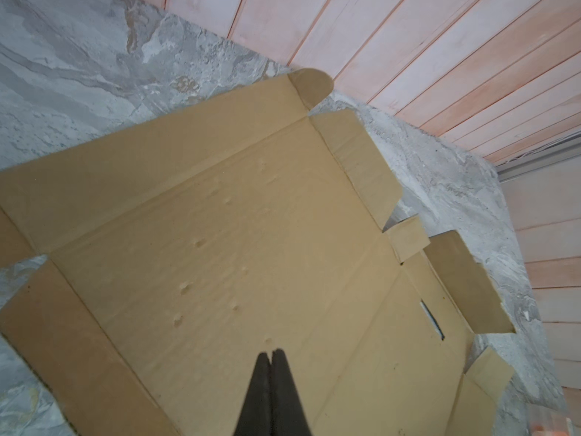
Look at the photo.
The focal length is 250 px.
Compute the depth of the spot at x=431, y=406 in camera coordinates. Answer in meters. Use a full sentence.
Measured from the camera, the spot at x=431, y=406 is 0.294 m away.
Depth to the spot at x=9, y=305, please. Answer in meters. Answer in a sentence.
The camera's distance to the spot at x=9, y=305 comes out to 0.122 m.
I want the one farther from the camera, the spot at x=557, y=215 or the spot at x=133, y=301. Use a full sentence.
Depth comparison of the spot at x=557, y=215 and the spot at x=133, y=301: the farther is the spot at x=557, y=215.
